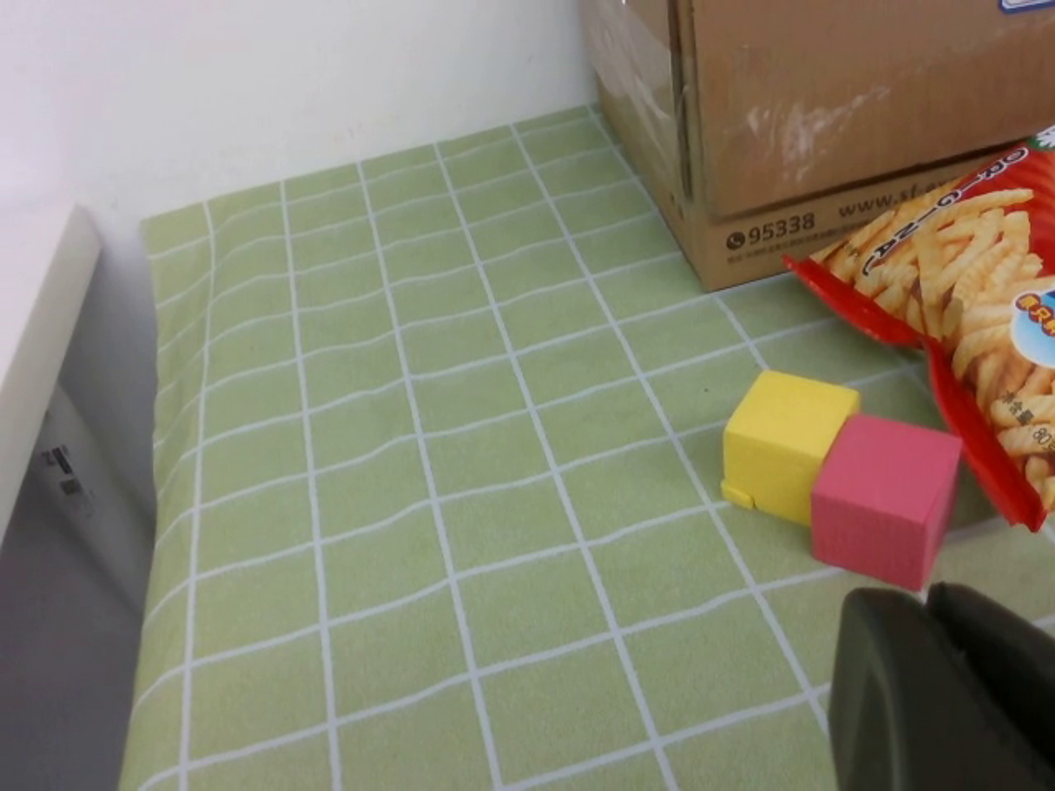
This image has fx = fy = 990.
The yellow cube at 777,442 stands 3.5 centimeters high.
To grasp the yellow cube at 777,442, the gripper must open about 3.4 centimeters.
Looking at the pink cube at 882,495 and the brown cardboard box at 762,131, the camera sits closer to the pink cube.
